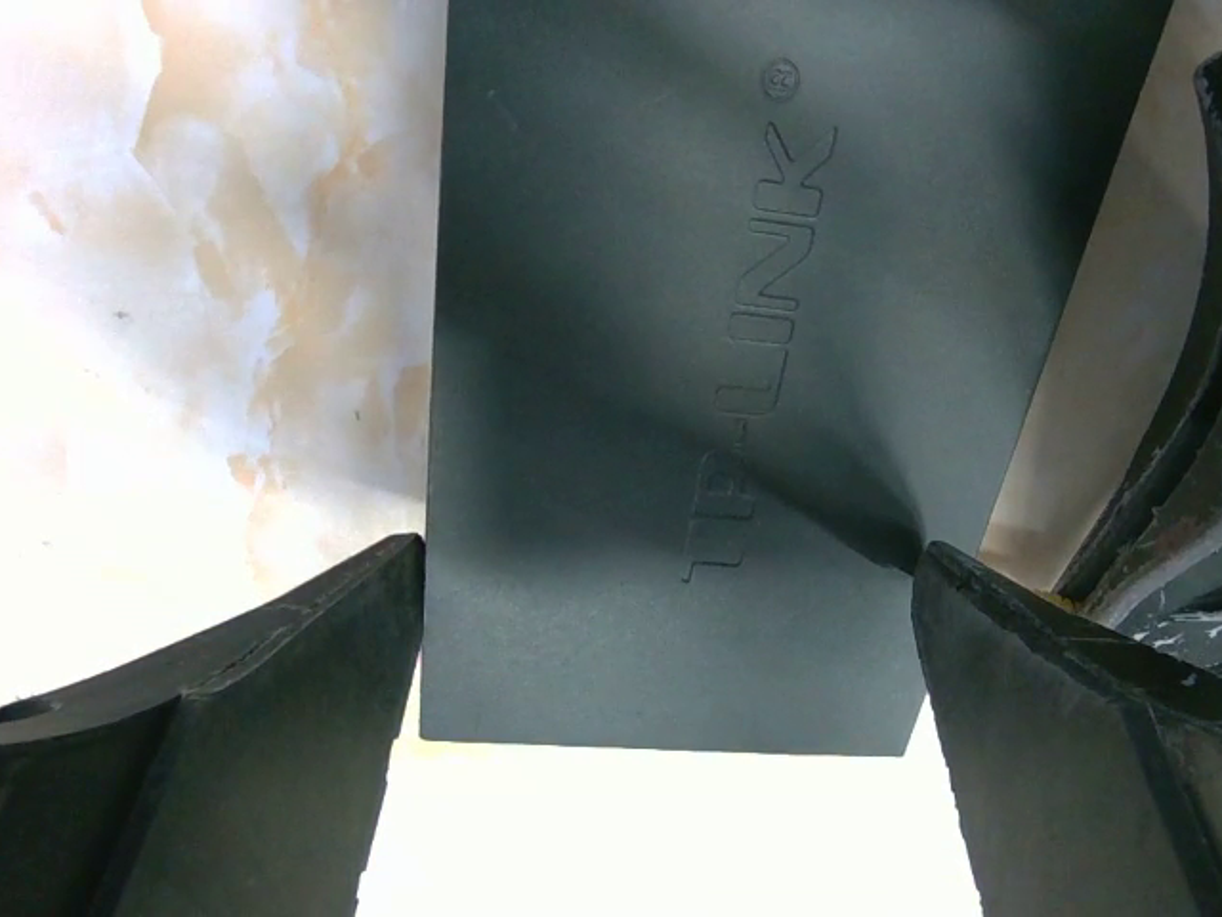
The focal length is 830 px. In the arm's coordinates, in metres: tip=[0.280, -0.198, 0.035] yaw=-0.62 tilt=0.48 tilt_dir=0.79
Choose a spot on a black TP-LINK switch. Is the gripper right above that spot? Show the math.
Black TP-LINK switch: pixel (701, 327)
Spot straight below the gripper: (664, 565)
Offset right in the image ~ 0.005 m
Offset up in the image ~ 0.046 m
Image right, in the arm's axes = (cos(yaw), sin(yaw)) = (cos(-0.62), sin(-0.62)) = (0.814, -0.581)
Image up, in the arm's axes = (-sin(yaw), cos(yaw)) = (0.581, 0.814)
Move = offset right * image right + offset up * image up = 0.005 * (0.814, -0.581) + 0.046 * (0.581, 0.814) = (0.031, 0.035) m
Target = tip + move = (0.280, -0.198) + (0.031, 0.035) = (0.311, -0.163) m
Distance to move = sqrt(0.031**2 + 0.035**2) = 0.047 m
Lined up (within 0.02 m)? 0.047 >= 0.02, so no
